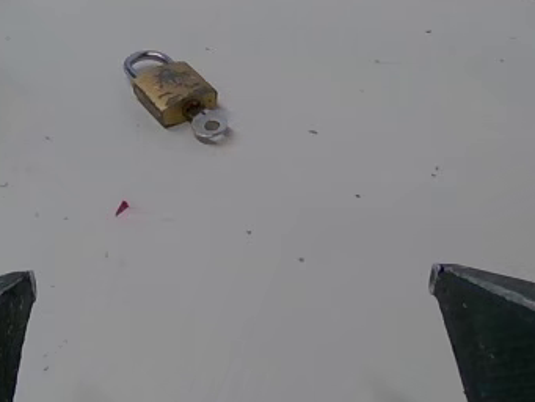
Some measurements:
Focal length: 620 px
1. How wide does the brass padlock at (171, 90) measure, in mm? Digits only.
22
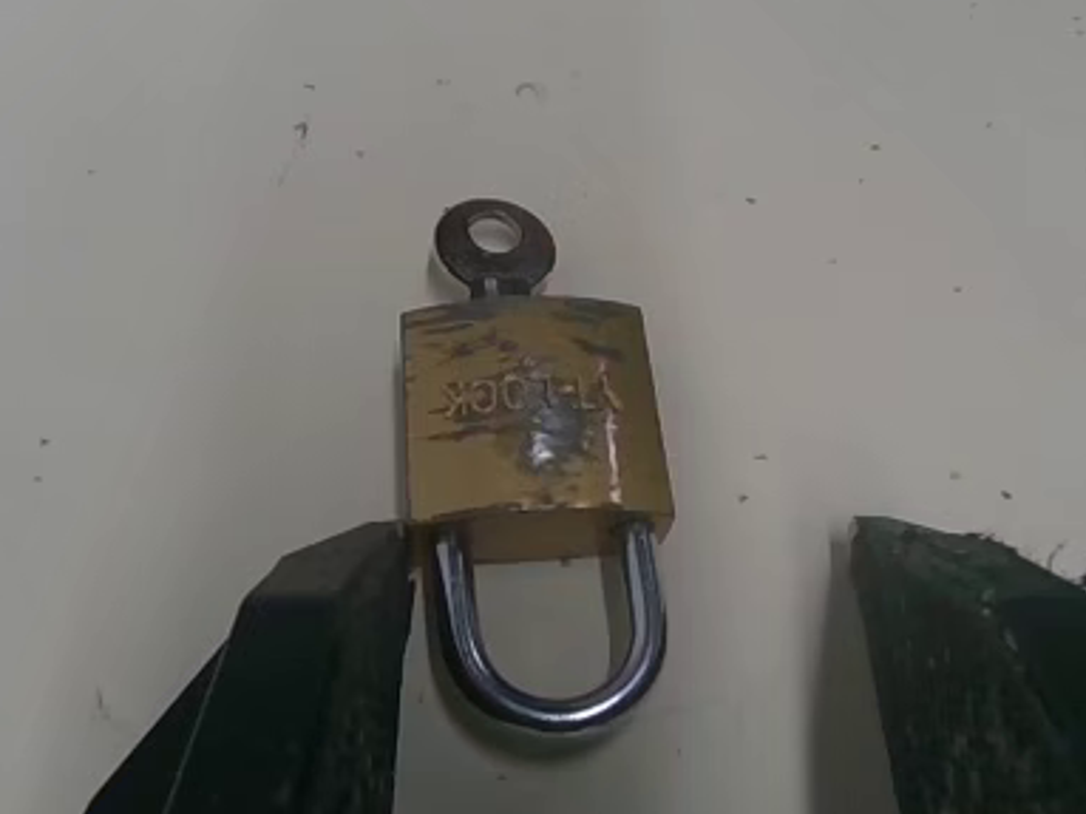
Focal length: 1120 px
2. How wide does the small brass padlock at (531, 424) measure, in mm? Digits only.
23
